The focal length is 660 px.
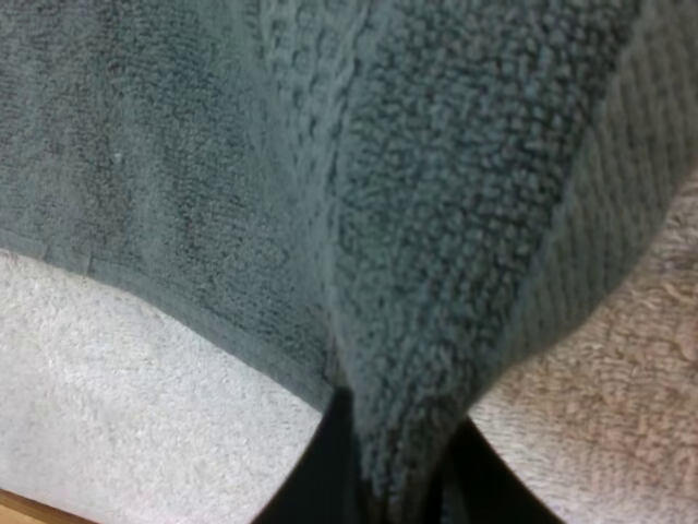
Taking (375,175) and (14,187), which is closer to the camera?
(375,175)

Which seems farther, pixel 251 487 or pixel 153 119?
pixel 251 487

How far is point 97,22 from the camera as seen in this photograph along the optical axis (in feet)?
0.472

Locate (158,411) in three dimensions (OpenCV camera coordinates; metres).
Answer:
(-0.063, 0.044, 0.213)

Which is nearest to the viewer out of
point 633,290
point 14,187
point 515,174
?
point 515,174

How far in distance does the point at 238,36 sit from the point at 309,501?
95 millimetres

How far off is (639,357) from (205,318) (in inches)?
3.76

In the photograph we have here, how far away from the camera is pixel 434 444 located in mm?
81

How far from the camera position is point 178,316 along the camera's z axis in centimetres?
16.5

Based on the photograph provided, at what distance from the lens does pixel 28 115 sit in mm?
161

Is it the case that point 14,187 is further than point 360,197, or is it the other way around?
point 14,187

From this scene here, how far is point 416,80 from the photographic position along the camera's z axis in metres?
0.091

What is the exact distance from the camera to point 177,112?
145mm

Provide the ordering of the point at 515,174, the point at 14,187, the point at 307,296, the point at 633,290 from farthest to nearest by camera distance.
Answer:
the point at 14,187, the point at 307,296, the point at 633,290, the point at 515,174

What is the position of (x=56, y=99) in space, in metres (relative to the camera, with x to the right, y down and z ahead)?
(-0.070, -0.040, 0.157)

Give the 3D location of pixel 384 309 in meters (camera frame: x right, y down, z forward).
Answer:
(0.004, 0.005, 0.089)

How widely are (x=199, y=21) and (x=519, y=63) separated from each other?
0.245ft

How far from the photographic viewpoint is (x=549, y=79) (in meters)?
0.089

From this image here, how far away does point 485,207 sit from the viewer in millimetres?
88

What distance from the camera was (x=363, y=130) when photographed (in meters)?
0.094

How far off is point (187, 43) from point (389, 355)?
0.087 metres

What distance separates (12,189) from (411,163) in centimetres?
12.6
